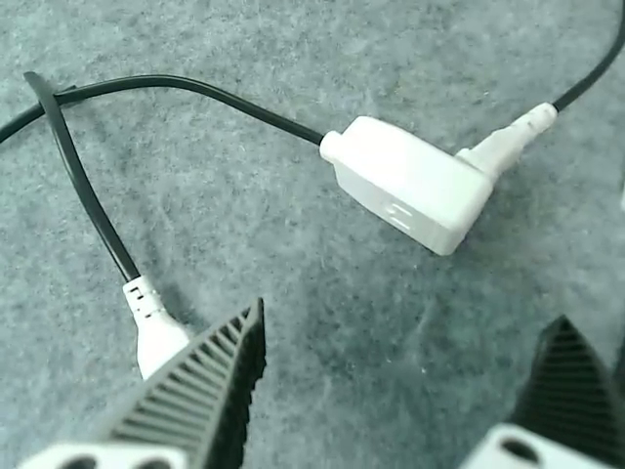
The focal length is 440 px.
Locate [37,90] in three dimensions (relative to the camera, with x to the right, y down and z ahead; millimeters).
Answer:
(-120, -64, 195)

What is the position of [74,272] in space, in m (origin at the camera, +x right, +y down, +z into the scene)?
(-0.092, 0.014, 0.173)

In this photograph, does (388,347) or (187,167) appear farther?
(187,167)

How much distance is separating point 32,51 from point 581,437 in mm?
255

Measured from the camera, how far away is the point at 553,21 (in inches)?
6.67

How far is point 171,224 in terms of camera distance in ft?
0.564

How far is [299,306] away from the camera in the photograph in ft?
0.507

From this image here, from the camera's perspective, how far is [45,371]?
0.164 m

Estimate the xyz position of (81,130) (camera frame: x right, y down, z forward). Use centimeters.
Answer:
(-9.9, -4.5, 19.2)

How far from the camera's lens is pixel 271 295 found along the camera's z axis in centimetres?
15.7

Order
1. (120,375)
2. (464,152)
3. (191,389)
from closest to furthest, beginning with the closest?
1. (191,389)
2. (464,152)
3. (120,375)

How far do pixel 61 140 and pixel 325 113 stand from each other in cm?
10.5

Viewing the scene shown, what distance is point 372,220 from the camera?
159 mm

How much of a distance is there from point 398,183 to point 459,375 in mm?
64

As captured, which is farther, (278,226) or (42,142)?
(42,142)

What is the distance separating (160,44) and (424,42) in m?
0.115

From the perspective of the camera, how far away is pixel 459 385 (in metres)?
0.139

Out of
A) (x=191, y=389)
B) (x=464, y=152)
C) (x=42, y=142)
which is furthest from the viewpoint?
(x=42, y=142)

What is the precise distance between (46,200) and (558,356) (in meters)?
0.191

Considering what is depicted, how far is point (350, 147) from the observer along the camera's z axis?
0.141 metres

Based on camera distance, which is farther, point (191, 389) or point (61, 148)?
point (61, 148)

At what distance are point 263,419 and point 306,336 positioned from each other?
30 millimetres

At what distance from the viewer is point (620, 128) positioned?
0.505 feet
